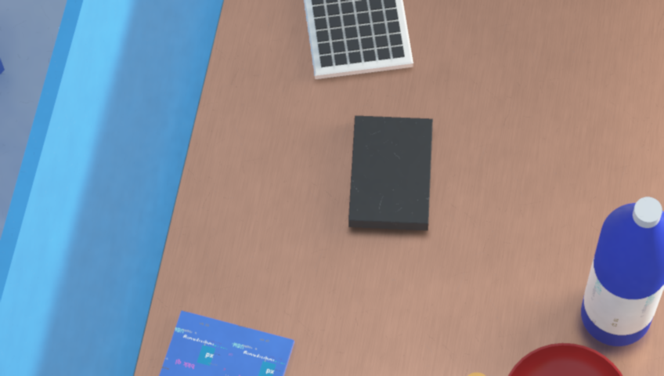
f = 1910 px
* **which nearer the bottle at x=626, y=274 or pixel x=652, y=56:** the bottle at x=626, y=274
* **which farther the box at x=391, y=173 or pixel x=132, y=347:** pixel x=132, y=347
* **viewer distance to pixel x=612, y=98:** 8ft
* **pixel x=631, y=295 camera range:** 7ft
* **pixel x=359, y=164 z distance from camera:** 8ft
